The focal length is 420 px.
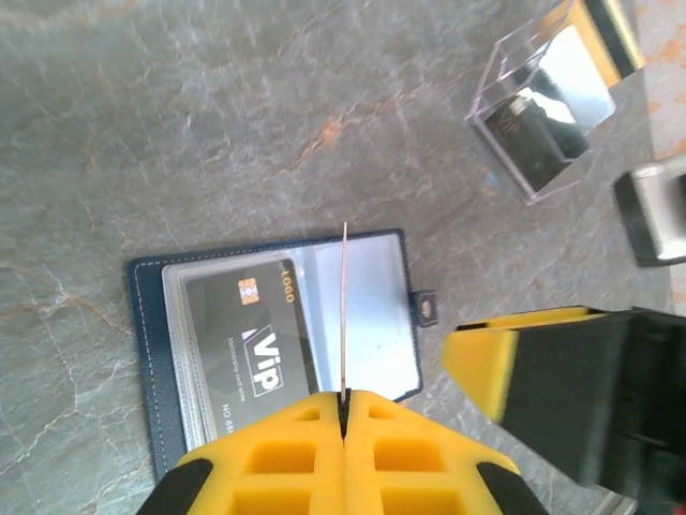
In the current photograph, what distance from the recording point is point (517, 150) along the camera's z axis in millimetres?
332

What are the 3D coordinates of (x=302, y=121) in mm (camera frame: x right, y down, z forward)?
(-19, -75, 230)

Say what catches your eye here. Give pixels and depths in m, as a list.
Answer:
- open card holder [145, 343]: 0.171 m
- dark grey card [249, 343]: 0.191 m

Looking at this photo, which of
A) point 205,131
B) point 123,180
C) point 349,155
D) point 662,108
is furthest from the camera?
point 662,108

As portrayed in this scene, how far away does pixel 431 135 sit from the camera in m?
0.293

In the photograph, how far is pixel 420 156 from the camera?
0.936ft

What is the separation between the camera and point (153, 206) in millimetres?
180

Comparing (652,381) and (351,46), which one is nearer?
(652,381)

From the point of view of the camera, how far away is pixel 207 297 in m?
0.181

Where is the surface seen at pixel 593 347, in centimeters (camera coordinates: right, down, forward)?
(8.7, 3.0, 14.2)

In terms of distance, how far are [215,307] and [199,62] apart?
11.5 cm

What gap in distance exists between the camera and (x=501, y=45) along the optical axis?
353 mm

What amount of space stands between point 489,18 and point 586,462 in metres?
0.342

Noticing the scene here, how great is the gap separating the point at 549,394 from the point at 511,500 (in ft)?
0.360

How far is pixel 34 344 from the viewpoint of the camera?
0.153 metres

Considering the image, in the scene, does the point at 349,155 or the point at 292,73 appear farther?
the point at 349,155

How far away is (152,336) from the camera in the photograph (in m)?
0.172

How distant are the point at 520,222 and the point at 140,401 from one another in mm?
312
